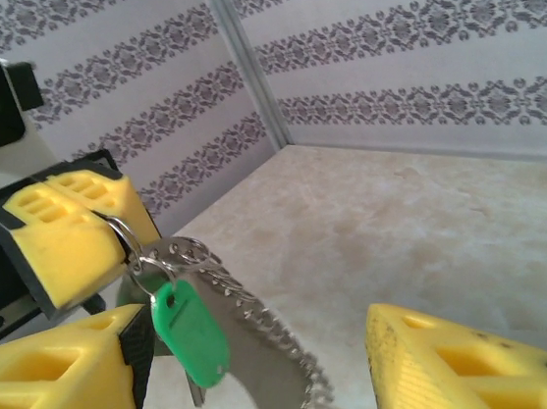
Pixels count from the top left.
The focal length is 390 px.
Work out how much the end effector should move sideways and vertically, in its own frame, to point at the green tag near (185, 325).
0.025 m to the left, then 0.032 m down
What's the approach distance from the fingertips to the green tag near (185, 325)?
around 0.029 m
